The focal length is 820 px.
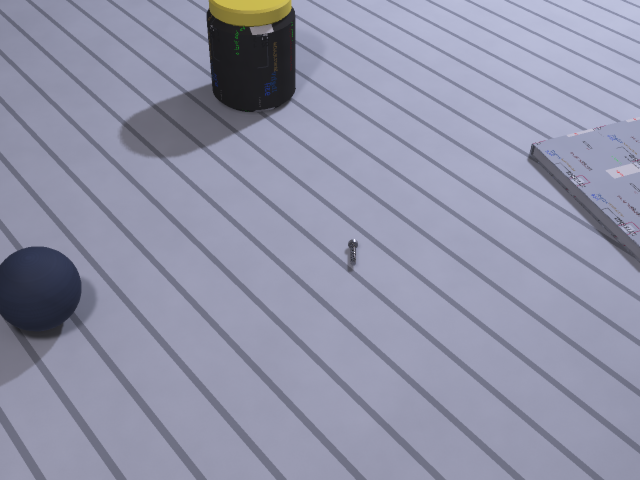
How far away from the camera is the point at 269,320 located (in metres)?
0.567

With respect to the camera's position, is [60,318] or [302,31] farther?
[302,31]

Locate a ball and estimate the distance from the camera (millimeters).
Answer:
[38, 288], 521 millimeters

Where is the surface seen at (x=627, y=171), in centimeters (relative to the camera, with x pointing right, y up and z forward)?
(25.6, 5.7, 68.1)

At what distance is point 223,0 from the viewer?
707 mm

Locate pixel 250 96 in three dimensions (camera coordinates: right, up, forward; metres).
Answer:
(-0.063, 0.131, 0.744)

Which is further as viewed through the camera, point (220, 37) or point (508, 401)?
point (220, 37)

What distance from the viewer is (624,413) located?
0.513 m

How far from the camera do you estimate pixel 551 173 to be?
696 millimetres

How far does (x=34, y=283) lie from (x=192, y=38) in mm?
424

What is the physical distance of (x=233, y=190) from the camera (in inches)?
26.56

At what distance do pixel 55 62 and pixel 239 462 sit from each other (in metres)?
0.512

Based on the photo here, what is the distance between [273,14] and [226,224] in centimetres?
19.4

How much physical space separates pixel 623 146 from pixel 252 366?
38.8 centimetres

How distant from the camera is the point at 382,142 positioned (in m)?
0.729

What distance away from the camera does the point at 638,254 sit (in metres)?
0.618

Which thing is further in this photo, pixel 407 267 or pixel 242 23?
pixel 242 23

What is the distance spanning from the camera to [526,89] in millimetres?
799
